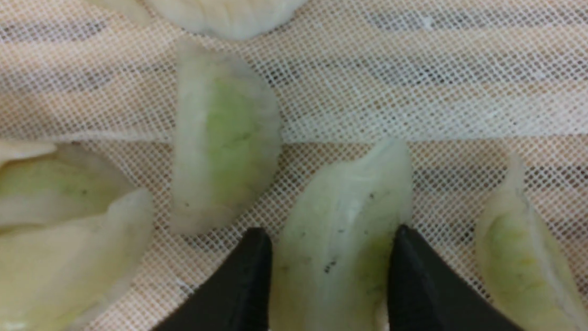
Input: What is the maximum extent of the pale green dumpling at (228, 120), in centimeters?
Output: Approx. 4.2 cm
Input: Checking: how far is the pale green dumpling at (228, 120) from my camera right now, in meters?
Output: Approx. 0.105 m
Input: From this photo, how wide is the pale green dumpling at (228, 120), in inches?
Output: Approx. 1.0 in
